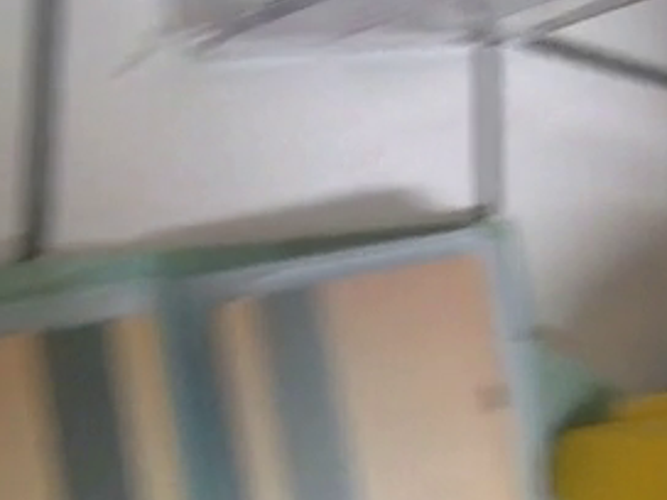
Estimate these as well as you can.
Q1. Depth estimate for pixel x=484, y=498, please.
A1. Around 18.5 cm

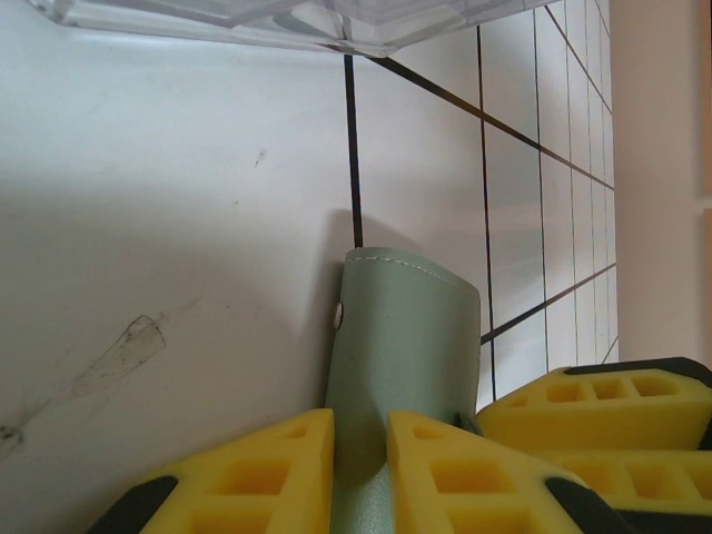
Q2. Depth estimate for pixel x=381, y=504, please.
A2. Around 9.3 cm

